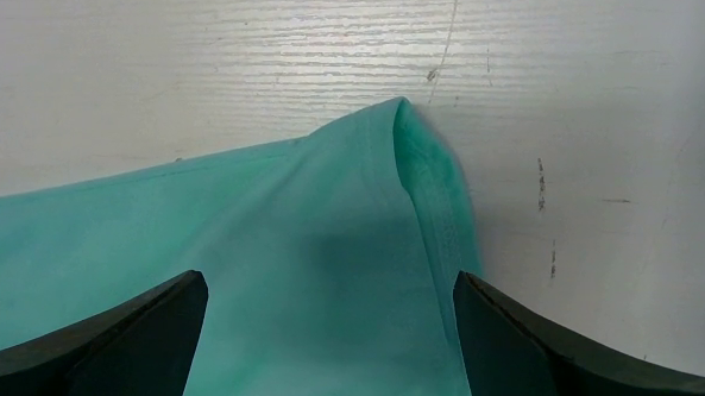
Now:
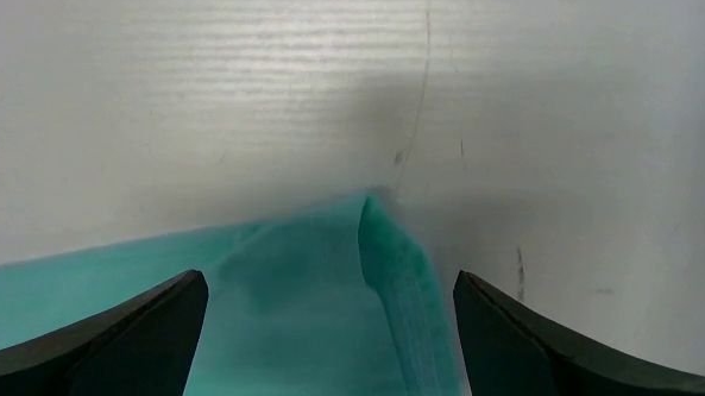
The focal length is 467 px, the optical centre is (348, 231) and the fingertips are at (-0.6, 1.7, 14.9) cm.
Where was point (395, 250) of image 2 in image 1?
[427, 159]
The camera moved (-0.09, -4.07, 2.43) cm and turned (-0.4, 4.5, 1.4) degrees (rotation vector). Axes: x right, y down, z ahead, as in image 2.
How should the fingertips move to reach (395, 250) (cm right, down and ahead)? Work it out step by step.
Match in image 1: (427, 159)
Lens distortion: small
With the camera's turn undone = (427, 159) rotated by (0.4, -4.5, -1.4) degrees = (388, 155)
Shift in y = 155 - 250 = -95 px
Pixels from centre = 155 - 231 = -76 px
Depth = (focal length × move down - pixels from centre × move ahead) / shift = (467 × (-4.07) - (-76) × 2.43) / (-95) = (-1900.69 - (-184.68)) / (-95) = -1716.01 / (-95) = 18.1 cm
Right of the camera = (x - centre x) × depth / focal length = (395 - 348) × 18.1 / 467 = 1.8 cm
Down from the camera = (y - centre y) × depth / focal length = (250 - 231) × 18.1 / 467 = 0.7 cm
From the fingertips = (right, down, depth) - fingertips = (1.8, 0.7, 18.1) - (-0.6, 1.7, 14.9) = (2.4, -1.0, 3.2) cm
Would closing now pinch that exact spot? no
